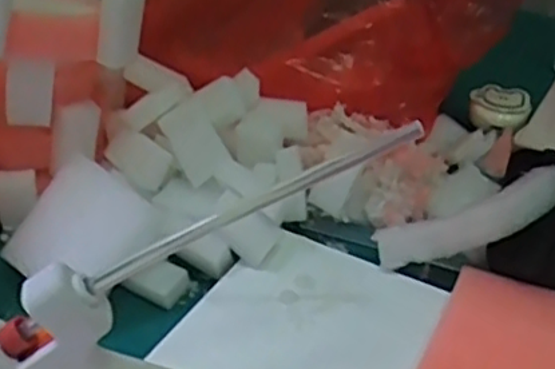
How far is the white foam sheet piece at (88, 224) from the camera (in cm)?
43.9
